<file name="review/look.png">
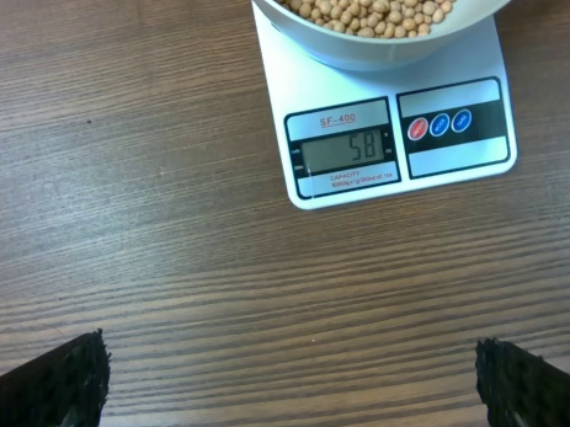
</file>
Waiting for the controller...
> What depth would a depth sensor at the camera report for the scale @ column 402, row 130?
About 25.4 centimetres.
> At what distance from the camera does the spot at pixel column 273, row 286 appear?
About 27.3 centimetres.
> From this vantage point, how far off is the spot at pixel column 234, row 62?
About 28.3 centimetres.
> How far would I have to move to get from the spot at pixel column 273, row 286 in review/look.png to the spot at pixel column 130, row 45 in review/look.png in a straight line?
About 19.8 centimetres.
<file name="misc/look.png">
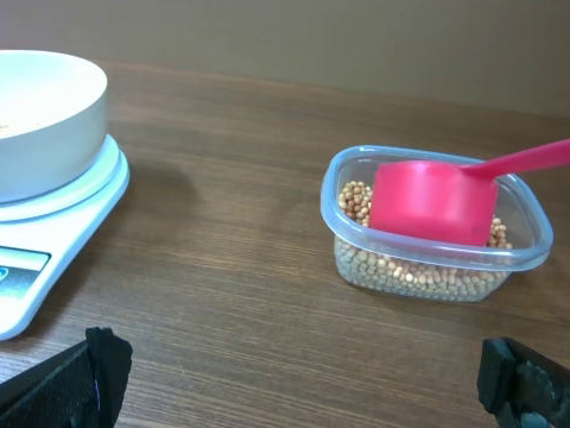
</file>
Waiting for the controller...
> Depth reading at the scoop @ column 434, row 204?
About 23.9 centimetres.
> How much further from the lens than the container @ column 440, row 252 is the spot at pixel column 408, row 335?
About 3.6 centimetres.
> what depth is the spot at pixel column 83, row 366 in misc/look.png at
About 8.3 centimetres.
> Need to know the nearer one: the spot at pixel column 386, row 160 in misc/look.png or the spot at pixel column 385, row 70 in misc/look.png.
The spot at pixel column 386, row 160 in misc/look.png.
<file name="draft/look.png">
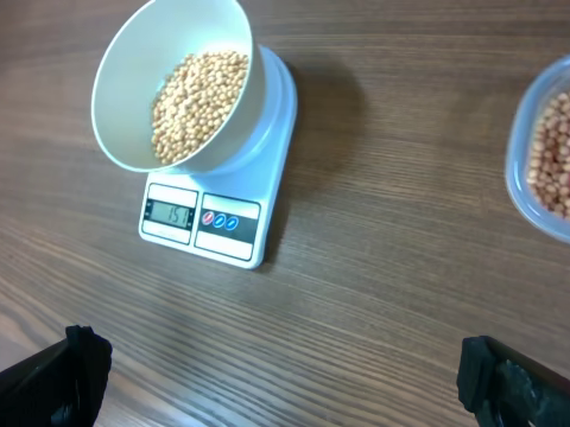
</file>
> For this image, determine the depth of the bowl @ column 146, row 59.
About 37.5 centimetres.
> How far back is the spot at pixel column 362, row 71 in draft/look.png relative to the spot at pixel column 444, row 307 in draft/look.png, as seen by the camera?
About 6.4 centimetres.
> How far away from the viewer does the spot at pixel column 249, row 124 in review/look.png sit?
About 28.0 centimetres.
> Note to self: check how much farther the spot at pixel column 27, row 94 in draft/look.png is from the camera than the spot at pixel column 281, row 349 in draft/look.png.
About 23.7 centimetres.
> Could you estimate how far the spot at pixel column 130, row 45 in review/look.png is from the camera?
About 28.8 centimetres.
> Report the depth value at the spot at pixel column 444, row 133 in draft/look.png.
About 32.0 centimetres.
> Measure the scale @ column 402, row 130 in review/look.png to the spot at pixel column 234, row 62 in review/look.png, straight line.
About 12.6 centimetres.
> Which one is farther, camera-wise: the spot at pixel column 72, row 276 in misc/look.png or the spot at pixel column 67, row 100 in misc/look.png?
The spot at pixel column 67, row 100 in misc/look.png.
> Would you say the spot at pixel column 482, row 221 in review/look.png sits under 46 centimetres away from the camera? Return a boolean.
True
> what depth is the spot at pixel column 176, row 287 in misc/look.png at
About 29.7 centimetres.
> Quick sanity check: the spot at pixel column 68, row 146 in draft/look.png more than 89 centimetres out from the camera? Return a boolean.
False
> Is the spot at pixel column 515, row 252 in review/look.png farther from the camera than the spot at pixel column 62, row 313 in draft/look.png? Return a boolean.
False
